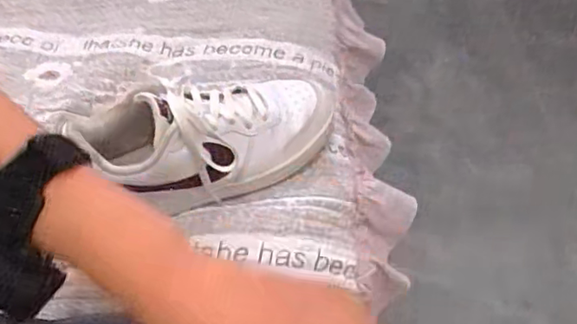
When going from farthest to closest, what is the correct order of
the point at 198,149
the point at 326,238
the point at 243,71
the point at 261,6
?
the point at 261,6 → the point at 243,71 → the point at 326,238 → the point at 198,149

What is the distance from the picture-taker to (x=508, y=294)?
0.914 m

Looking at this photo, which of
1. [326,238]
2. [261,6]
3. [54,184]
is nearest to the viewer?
[54,184]

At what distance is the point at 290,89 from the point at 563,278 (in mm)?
602

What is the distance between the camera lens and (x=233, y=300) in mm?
279

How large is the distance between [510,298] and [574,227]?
15.5cm

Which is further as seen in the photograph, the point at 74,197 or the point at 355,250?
the point at 355,250

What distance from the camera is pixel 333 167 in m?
0.580

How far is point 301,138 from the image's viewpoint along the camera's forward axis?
537 mm

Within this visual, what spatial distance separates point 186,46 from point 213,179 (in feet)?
0.690

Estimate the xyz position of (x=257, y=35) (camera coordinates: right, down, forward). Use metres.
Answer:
(-0.035, -0.143, 0.658)

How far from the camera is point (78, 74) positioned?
0.615 metres

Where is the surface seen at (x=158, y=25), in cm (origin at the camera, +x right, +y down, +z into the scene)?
(-14.7, -15.5, 66.1)

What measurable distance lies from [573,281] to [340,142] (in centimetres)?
52.8

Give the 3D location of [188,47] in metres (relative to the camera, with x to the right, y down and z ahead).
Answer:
(-0.111, -0.127, 0.644)

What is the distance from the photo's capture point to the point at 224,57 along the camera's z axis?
634 millimetres

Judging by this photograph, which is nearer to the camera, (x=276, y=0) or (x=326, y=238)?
(x=326, y=238)

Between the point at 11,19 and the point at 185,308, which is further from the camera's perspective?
the point at 11,19

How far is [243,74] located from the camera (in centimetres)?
61.9

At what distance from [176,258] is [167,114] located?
0.678ft

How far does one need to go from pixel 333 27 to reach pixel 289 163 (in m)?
0.252

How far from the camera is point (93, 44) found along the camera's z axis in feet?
2.122

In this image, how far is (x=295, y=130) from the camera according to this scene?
0.534 m
